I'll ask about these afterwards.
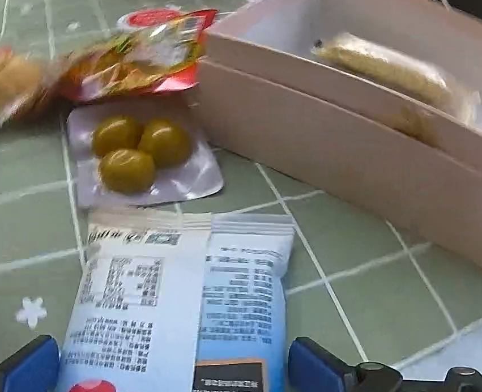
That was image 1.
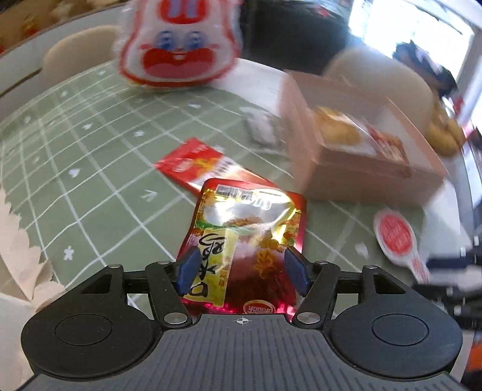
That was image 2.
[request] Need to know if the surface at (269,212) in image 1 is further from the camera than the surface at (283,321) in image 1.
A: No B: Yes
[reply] B
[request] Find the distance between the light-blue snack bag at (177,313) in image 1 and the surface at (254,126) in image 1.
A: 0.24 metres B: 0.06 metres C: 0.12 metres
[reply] C
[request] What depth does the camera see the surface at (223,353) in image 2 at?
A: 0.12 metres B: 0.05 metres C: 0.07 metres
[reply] B
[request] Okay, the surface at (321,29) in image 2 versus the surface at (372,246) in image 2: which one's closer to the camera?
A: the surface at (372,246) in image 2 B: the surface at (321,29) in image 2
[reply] A
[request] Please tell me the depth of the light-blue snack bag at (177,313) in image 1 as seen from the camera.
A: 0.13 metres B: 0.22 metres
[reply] A
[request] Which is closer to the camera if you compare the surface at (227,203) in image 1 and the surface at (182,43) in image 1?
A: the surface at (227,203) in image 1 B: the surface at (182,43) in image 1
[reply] A
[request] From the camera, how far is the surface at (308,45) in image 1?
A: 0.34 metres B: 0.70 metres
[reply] A
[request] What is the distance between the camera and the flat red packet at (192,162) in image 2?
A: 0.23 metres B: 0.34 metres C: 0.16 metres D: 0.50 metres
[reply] A
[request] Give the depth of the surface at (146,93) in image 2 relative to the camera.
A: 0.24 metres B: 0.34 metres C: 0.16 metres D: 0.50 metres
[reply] B
